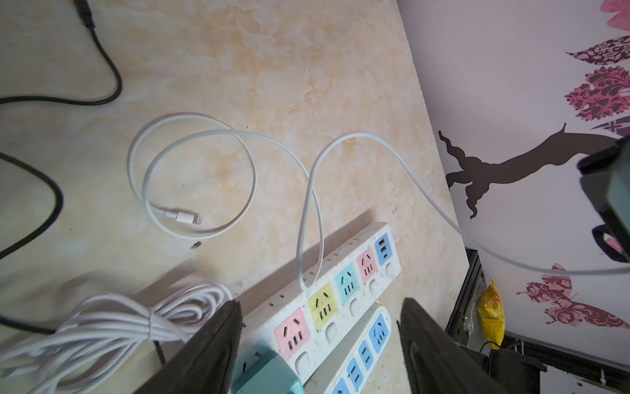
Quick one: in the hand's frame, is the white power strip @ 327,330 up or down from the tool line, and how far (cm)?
Down: 14.9 cm.
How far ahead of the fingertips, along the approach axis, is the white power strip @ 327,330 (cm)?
8.7 cm.
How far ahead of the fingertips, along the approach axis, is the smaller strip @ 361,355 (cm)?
9.4 cm.
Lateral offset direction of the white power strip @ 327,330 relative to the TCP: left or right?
Right.
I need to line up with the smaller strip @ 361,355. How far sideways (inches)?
Right: 2.2 in.
